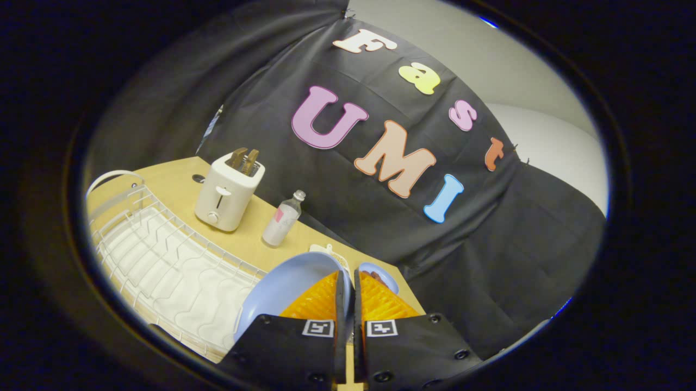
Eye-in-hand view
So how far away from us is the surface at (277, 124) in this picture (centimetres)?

72.6 centimetres

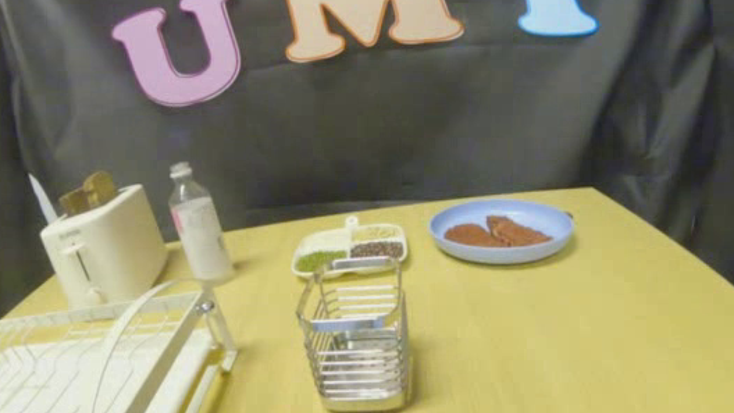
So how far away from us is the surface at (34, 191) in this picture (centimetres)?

104.4 centimetres

